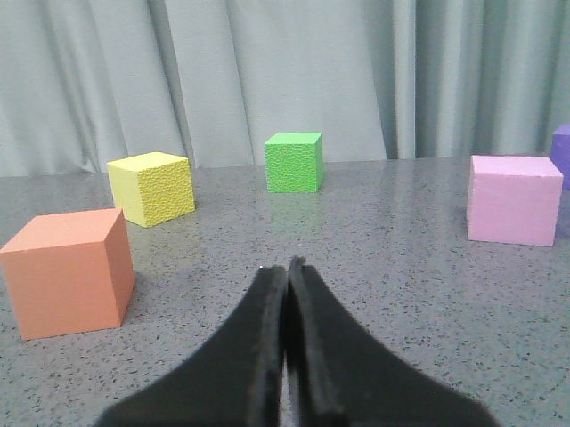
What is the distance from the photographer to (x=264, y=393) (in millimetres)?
65

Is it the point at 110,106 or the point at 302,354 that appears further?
the point at 110,106

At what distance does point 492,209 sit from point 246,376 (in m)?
0.34

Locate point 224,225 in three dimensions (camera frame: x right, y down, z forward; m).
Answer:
(-0.061, 0.032, 0.439)

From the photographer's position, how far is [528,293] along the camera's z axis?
0.29 meters

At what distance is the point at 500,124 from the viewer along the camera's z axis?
0.64 metres

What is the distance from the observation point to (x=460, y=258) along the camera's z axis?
34.6 centimetres

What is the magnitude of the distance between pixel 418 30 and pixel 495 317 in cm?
46.5

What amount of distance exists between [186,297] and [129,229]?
16.0 cm

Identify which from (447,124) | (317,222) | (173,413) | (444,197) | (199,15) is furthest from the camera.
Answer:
(447,124)

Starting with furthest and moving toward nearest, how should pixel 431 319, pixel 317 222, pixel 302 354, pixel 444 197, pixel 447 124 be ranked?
pixel 447 124 > pixel 444 197 > pixel 317 222 > pixel 431 319 > pixel 302 354

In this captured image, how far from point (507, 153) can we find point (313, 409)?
0.66 meters

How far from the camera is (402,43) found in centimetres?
59.7

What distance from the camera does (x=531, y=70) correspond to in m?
0.60

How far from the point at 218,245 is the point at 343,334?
0.32 m

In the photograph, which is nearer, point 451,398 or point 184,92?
point 451,398

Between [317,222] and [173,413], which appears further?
[317,222]

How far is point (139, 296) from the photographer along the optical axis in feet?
1.05

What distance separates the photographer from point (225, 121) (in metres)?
0.63

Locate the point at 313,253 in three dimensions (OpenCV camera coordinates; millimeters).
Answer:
(24, 51, 368)

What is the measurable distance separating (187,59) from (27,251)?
398 mm

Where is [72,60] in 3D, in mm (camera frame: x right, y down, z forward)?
(-306, -192, 632)

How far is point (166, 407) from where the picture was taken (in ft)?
0.19
